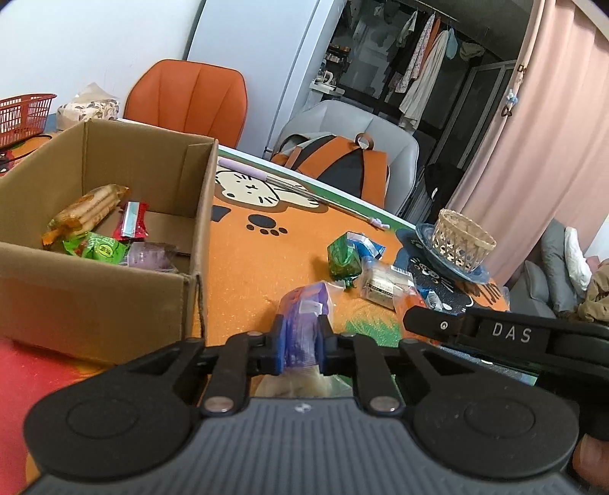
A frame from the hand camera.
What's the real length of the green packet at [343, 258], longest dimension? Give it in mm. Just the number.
55
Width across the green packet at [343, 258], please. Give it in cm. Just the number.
3.4
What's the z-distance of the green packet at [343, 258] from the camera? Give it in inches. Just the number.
11.3
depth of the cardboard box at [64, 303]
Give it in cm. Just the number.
10.4
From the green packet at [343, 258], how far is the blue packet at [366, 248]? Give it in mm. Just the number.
73
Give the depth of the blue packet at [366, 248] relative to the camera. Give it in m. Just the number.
0.349
